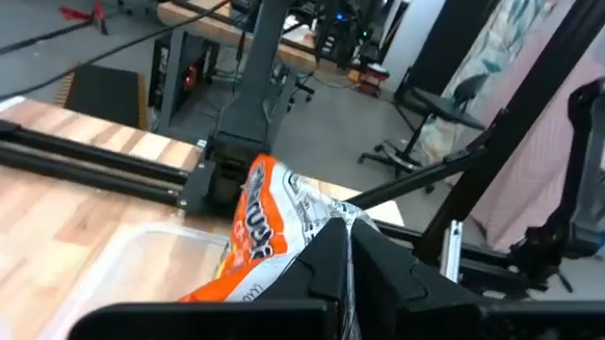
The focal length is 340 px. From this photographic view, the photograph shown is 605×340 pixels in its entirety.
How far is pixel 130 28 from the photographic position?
3.551m

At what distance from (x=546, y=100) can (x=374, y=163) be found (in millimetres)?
2651

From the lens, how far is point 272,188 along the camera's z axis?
0.131 meters

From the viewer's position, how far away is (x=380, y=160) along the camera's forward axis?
3.070 metres

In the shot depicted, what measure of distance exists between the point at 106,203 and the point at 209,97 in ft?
6.497

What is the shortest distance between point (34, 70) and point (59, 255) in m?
2.554

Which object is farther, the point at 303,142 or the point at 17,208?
the point at 303,142

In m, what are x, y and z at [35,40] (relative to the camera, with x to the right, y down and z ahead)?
(-1.981, -0.966, 2.569)

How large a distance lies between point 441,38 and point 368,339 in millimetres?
4697

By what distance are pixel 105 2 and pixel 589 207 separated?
15.143 feet

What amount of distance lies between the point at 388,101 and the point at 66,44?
12.072 feet

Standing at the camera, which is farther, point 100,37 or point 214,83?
point 100,37

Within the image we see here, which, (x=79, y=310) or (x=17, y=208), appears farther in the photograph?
(x=17, y=208)

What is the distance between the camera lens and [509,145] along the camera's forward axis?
0.464 metres

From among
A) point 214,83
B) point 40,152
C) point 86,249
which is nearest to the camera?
point 86,249

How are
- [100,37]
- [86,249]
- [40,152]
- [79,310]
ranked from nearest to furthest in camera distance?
[79,310]
[86,249]
[40,152]
[100,37]

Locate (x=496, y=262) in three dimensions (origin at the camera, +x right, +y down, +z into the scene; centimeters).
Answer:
(39.3, 18.7, 66.0)

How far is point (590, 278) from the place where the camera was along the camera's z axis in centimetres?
258.5

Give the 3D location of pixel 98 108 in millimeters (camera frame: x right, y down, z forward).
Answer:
(-1243, -373, 2087)

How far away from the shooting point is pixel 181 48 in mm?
1629

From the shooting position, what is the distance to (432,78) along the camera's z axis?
4.271 metres

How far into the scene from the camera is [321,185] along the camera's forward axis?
0.688 metres

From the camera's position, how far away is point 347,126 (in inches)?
141.21
